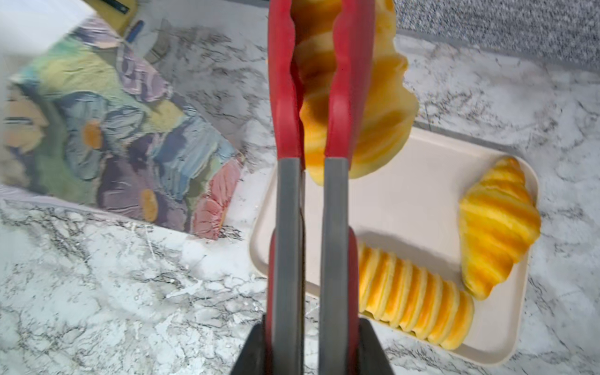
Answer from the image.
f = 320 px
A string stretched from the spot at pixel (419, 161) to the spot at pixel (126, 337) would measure 41.5 cm.
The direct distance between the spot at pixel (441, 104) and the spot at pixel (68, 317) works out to 54.5 cm.
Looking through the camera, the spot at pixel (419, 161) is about 39.6 cm away.
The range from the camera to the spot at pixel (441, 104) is 41.0 cm.
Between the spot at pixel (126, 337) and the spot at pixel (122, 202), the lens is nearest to the spot at pixel (122, 202).
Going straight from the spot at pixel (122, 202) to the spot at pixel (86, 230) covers 26.1 cm.
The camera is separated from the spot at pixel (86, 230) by 43.7 cm.
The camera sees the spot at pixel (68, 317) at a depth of 41.4 cm.
